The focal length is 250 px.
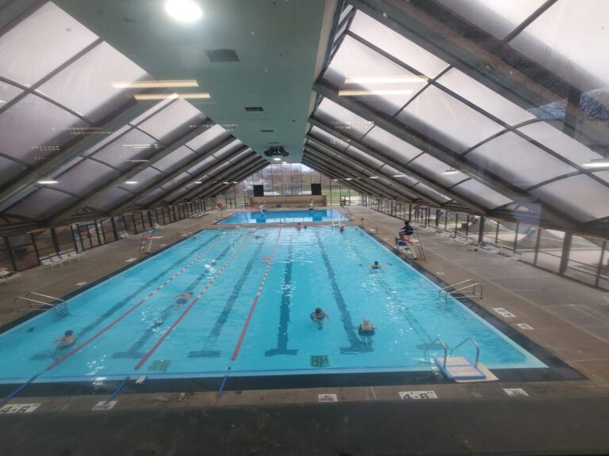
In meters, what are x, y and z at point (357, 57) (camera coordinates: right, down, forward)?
(1.12, -3.64, 5.40)

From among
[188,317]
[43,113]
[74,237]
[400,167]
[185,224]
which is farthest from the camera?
[185,224]

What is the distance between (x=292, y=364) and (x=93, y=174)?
11821 millimetres

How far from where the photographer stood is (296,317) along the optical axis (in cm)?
856

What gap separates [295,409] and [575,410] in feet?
6.20

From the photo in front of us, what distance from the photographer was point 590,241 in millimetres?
8500

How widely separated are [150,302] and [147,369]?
13.8 feet

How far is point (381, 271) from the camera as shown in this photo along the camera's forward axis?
11.9 metres

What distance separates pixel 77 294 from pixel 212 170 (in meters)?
14.8

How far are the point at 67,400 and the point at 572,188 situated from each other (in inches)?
510

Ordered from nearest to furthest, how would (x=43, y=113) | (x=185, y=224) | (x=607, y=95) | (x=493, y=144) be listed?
(x=607, y=95) < (x=43, y=113) < (x=493, y=144) < (x=185, y=224)

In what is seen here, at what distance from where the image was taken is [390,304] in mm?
9125

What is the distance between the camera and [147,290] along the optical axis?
10.5 metres

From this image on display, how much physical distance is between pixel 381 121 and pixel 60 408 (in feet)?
33.9

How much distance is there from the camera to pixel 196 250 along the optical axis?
16.2 meters

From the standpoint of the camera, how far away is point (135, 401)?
4699mm

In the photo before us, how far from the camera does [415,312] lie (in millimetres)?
8469

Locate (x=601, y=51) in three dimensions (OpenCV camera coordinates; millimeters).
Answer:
(3568, -2129, 3047)

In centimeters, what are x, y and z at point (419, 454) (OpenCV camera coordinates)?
(65, 129, 144)

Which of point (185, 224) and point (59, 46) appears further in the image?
point (185, 224)

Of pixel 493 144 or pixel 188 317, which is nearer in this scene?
pixel 493 144

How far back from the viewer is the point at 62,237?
1445 centimetres

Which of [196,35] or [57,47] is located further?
[57,47]
